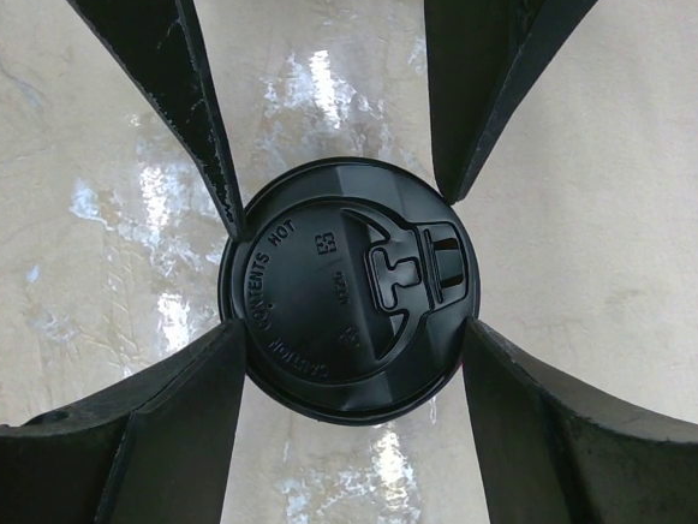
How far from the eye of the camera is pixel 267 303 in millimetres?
151

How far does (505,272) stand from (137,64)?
230 millimetres

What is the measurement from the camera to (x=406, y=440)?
0.857 feet

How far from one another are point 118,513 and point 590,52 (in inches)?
13.28

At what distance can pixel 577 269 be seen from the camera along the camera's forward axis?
10.94 inches

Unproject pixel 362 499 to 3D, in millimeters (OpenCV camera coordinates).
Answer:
(7, 131, 256)

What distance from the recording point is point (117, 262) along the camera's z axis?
10.32 inches

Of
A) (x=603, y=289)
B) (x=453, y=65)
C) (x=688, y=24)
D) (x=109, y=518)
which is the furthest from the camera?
(x=688, y=24)

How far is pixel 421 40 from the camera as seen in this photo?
0.287m

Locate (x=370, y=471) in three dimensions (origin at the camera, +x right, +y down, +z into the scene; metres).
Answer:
(0.012, 0.116, 0.258)

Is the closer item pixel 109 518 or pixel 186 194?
pixel 109 518

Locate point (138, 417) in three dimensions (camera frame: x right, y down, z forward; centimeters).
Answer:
(-3.3, 2.5, 7.4)

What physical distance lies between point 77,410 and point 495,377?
8.5cm

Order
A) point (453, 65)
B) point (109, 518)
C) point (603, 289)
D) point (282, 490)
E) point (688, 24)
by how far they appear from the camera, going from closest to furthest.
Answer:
point (109, 518)
point (453, 65)
point (282, 490)
point (603, 289)
point (688, 24)

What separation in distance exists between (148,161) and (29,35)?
0.099 m

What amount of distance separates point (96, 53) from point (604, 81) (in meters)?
0.305

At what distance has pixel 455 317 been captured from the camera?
0.493 feet

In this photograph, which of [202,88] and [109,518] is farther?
[202,88]

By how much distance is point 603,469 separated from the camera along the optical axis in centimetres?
6.0

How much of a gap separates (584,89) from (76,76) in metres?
0.302

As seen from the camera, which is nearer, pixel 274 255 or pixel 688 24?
pixel 274 255

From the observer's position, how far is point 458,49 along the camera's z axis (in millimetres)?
136

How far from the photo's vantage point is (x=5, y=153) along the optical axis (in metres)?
0.265
